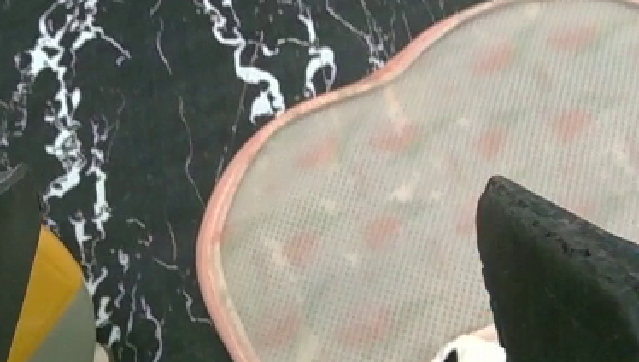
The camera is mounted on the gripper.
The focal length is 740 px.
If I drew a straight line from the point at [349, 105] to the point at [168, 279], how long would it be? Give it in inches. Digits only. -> 5.8
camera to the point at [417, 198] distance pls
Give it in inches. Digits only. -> 16.2
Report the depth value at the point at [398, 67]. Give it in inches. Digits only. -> 17.8
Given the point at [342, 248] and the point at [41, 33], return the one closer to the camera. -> point at [342, 248]
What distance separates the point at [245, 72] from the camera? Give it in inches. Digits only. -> 18.8
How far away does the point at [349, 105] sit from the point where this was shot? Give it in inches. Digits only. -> 17.7
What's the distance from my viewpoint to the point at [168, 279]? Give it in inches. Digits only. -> 16.6
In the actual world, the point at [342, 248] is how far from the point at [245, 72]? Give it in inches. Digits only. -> 5.6
